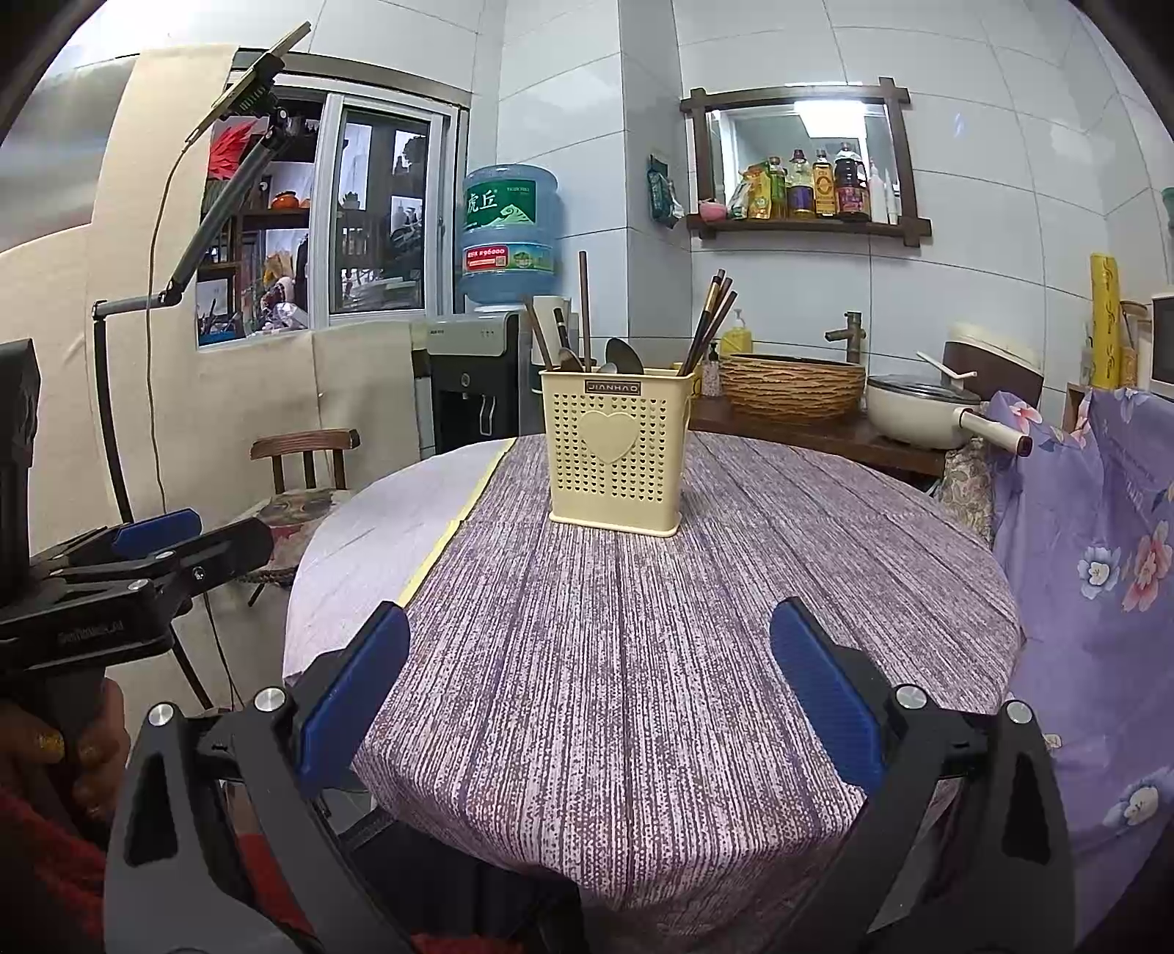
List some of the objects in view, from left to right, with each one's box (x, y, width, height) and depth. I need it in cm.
1. black water dispenser: [427, 310, 92, 144], 105.4 cm
2. blue water bottle: [459, 164, 103, 141], 98.2 cm
3. beige plastic utensil basket: [541, 369, 152, 167], 41.2 cm
4. black spoon: [605, 338, 39, 37], 42.3 cm
5. wood framed mirror: [680, 77, 252, 170], 109.9 cm
6. yellow soap bottle: [718, 307, 36, 52], 125.7 cm
7. brown woven basket: [720, 354, 146, 68], 89.2 cm
8. bronze faucet: [825, 311, 42, 53], 102.4 cm
9. white cooking pot: [865, 376, 167, 80], 69.7 cm

